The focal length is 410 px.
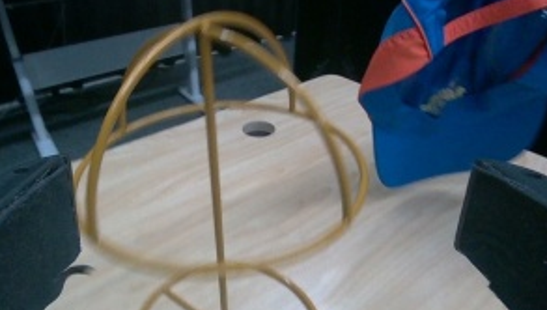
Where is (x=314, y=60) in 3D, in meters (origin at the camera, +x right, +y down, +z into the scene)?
(0.165, -0.392, 1.715)

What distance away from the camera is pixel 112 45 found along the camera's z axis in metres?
1.702

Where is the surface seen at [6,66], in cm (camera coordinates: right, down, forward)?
(-121.1, -40.5, 170.5)

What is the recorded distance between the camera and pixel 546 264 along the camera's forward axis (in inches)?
3.02

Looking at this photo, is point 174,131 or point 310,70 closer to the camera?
point 174,131

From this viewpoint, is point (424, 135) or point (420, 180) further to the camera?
point (420, 180)

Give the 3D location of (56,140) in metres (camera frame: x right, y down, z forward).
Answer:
(-0.960, -0.063, 1.695)

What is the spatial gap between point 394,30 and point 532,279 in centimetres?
29.0

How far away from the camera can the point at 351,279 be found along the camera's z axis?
1.268 ft

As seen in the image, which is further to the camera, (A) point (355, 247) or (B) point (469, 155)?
(B) point (469, 155)

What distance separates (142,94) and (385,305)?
1.929 meters

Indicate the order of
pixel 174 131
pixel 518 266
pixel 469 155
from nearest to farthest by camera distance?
pixel 518 266, pixel 469 155, pixel 174 131

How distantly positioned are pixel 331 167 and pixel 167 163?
0.218 meters

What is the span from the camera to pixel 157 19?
2.022 meters

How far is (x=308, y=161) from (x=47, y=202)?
481 millimetres

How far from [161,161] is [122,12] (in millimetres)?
1625

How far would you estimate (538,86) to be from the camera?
1.272 ft

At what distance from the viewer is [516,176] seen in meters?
0.088

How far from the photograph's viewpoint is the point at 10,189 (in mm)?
68

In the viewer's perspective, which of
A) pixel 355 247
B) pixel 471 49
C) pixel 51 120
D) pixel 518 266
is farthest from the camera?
pixel 51 120

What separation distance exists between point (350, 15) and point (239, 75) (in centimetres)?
86.9

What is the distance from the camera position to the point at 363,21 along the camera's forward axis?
5.353 ft

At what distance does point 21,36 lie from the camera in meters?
1.624
